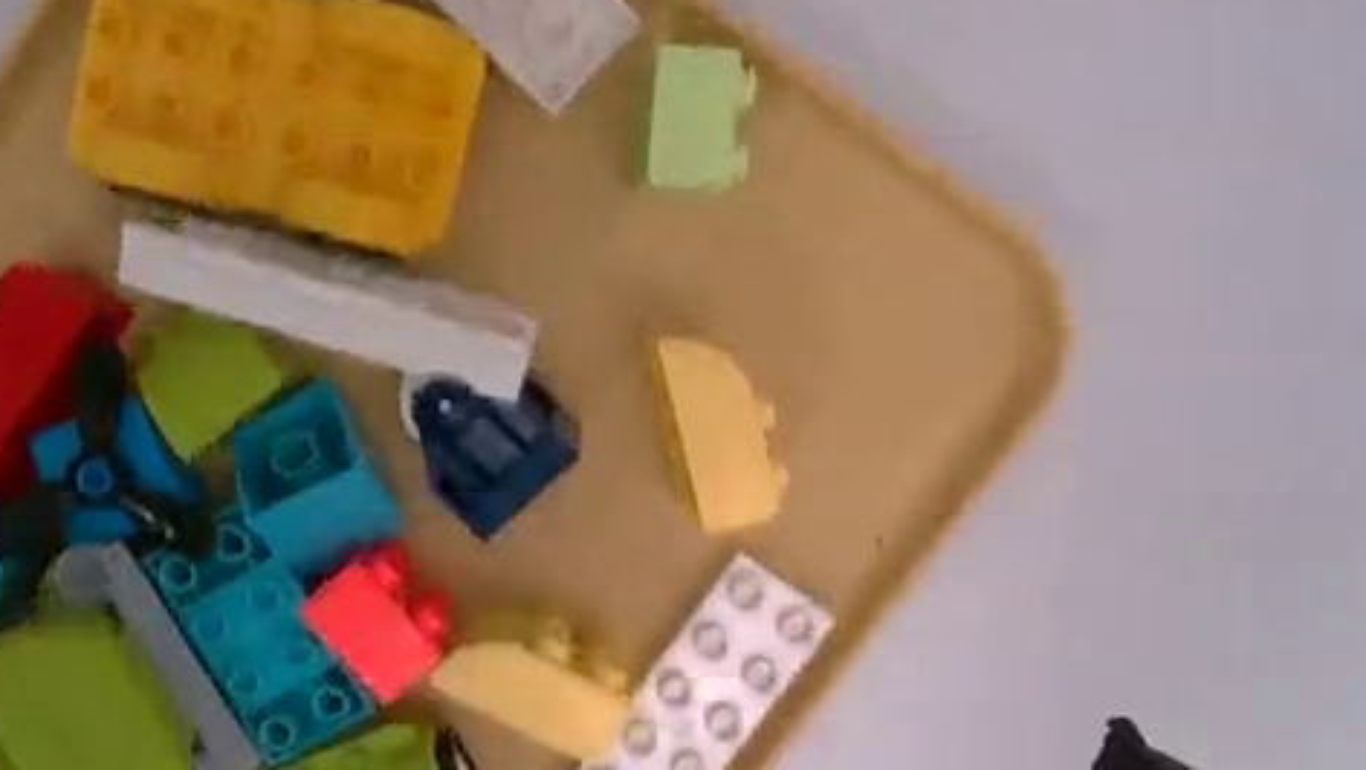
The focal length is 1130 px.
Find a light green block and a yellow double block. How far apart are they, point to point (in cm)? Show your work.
Light green block: at (698, 117), depth ≈ 26.8 cm
Yellow double block: at (282, 96), depth ≈ 27.5 cm
Gap in the image plane ≈ 10.1 cm
Depth gap = 27.5 − 26.8 = 0.7 cm
Distance = √(gap in the image plane² + depth gap²) = √(10.1² + 0.7²) = 10.1 cm
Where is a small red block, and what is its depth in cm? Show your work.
Pixel: (377, 618)
Edge pixels: (340, 570), (430, 671)
Apparent size = √((430 − 340)² + (671 − 570)²) = 135 px
Real size ≈ 3.4 cm
Distance = focal length × real size ÷ apparent size = 1130 × 3.4 ÷ 135 = 28.5 cm
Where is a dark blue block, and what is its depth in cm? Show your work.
Pixel: (490, 450)
Edge pixels: (435, 376), (540, 496)
Apparent size = √((540 − 435)² + (496 − 376)²) = 159 px
Real size ≈ 3.9 cm
Distance = focal length × real size ÷ apparent size = 1130 × 3.9 ÷ 159 = 27.7 cm
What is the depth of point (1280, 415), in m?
0.303
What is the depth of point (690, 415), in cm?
27.4
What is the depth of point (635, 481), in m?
0.305
